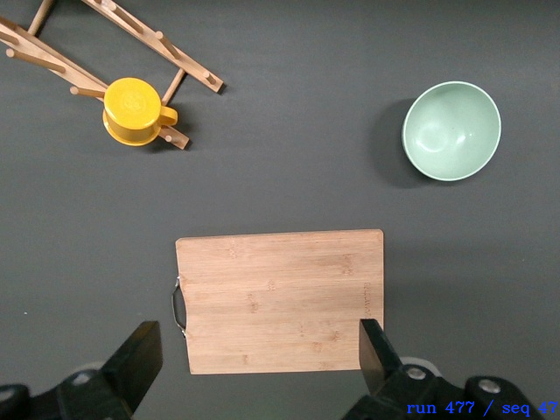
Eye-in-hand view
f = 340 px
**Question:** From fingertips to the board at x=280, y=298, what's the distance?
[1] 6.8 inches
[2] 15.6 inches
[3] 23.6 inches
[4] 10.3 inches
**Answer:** [2]

